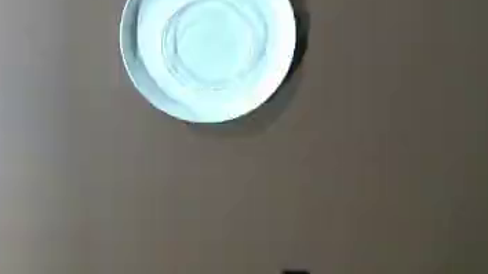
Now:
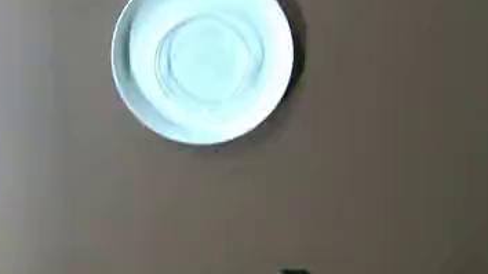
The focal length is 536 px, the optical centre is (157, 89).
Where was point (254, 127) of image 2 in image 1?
[257, 106]
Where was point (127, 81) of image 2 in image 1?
[134, 61]
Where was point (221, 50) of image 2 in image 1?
[226, 32]
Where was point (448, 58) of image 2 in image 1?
[446, 43]
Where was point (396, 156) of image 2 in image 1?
[394, 138]
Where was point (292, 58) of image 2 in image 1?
[295, 42]
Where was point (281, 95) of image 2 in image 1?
[284, 76]
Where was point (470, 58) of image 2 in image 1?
[467, 43]
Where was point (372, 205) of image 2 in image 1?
[371, 186]
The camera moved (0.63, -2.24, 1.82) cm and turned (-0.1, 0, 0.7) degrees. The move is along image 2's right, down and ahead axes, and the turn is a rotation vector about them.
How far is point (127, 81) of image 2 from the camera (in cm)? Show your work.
Same point in image 1: (134, 61)
Lens distortion: small
Without the rotation = (134, 61) rotated by (0.1, 0, -0.7) degrees = (134, 60)
Parallax in y = 60 - 81 = -21 px
Pixels from centre = 60 - 89 = -29 px
Depth = (focal length · move down - pixels from centre · move ahead) / parallax = (536 · (-2.24) - (-29) · 1.82) / (-21) = (-1200.64 - (-52.78)) / (-21) = -1147.86 / (-21) = 54.7 cm
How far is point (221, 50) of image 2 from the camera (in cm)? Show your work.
Same point in image 1: (226, 32)
Lens distortion: small
Without the rotation = (226, 32) rotated by (0.1, 0, -0.7) degrees = (225, 30)
Parallax in y = 30 - 50 = -20 px
Pixels from centre = 30 - 89 = -59 px
Depth = (focal length · move down - pixels from centre · move ahead) / parallax = (536 · (-2.24) - (-59) · 1.82) / (-20) = (-1200.64 - (-107.38)) / (-20) = -1093.26 / (-20) = 54.7 cm
